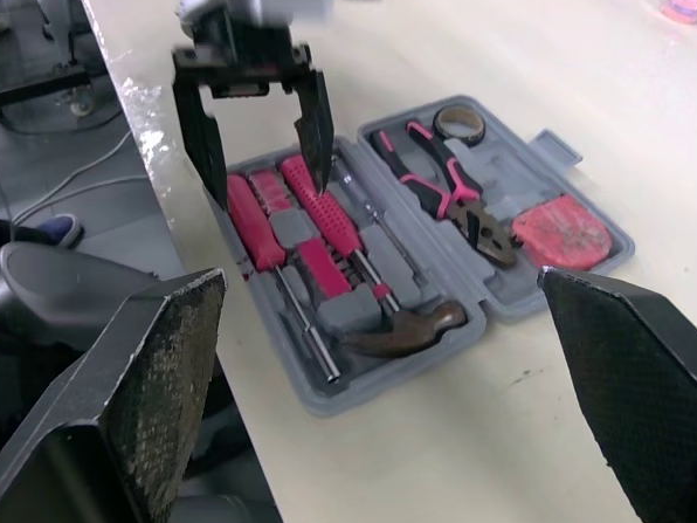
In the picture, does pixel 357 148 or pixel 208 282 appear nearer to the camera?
pixel 208 282

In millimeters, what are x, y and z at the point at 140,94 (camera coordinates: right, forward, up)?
(-197, 425, 159)

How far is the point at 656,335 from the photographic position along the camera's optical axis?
6.7cm

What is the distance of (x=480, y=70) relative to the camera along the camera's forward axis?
457 mm

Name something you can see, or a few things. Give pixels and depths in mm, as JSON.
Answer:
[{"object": "tape roll", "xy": [463, 123], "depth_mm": 383}, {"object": "hammer", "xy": [405, 332], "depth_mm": 266}, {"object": "pink tape measure", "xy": [561, 231], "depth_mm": 311}]

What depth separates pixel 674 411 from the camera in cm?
6.4

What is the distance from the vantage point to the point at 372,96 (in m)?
0.424

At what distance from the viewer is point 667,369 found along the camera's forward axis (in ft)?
0.211

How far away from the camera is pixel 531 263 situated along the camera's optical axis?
30.6cm

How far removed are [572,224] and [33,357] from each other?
39.9 centimetres

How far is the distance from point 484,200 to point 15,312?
0.373 meters

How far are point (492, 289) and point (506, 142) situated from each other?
0.144m

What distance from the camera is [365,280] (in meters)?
0.291

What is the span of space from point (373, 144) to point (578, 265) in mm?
176

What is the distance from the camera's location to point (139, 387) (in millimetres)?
61

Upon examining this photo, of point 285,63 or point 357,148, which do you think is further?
point 357,148

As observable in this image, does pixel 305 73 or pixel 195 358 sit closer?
pixel 195 358

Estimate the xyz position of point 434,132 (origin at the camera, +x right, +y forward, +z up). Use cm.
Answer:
(7.1, 37.9, 10.7)
